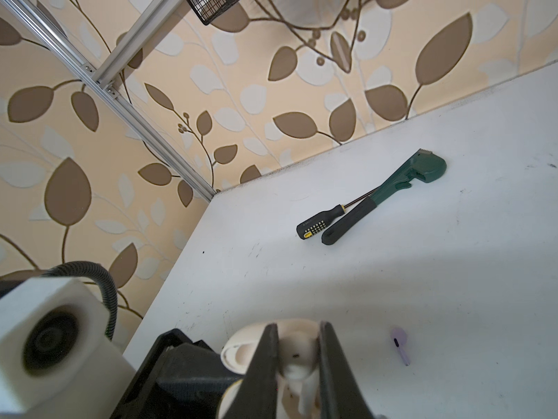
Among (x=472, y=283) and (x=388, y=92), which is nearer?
(x=472, y=283)

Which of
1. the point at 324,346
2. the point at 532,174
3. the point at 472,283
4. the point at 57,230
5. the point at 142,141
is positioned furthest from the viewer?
the point at 142,141

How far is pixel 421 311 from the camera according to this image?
25.5 cm

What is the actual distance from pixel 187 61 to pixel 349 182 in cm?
46.5

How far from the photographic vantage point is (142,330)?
1.864 ft

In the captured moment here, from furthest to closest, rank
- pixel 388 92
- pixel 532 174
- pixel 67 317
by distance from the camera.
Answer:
pixel 388 92
pixel 532 174
pixel 67 317

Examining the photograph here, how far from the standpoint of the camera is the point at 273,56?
0.50 meters

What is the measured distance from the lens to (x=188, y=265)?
632 millimetres

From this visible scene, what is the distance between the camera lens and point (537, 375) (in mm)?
178

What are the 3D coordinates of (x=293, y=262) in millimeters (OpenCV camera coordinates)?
(28, 88, 419)

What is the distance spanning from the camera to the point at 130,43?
21.73 inches

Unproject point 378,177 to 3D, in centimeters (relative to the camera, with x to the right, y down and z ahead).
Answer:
(18.8, -5.5, 42.2)

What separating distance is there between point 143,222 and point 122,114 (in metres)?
0.30

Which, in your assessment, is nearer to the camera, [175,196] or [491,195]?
[491,195]

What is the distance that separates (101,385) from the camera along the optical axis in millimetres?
125

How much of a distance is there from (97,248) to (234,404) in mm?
699

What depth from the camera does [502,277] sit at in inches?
8.96

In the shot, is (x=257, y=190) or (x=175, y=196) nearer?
(x=257, y=190)

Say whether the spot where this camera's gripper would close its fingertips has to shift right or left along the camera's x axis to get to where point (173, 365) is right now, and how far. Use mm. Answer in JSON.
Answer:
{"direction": "left", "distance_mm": 63}

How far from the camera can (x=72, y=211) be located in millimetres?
591

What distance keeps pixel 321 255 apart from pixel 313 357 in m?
0.32

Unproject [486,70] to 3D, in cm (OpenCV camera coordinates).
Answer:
(39.2, -24.5, 40.4)

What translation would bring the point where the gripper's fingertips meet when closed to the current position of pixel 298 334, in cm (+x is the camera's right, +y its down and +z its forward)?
(0.0, -0.6, -0.9)

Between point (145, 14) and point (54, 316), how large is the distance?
1.965ft

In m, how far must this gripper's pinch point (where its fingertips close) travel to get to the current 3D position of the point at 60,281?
0.09

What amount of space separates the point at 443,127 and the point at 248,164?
0.52 m

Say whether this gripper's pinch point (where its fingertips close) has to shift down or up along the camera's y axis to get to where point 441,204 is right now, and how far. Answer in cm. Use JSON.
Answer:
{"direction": "up", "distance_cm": 5.5}
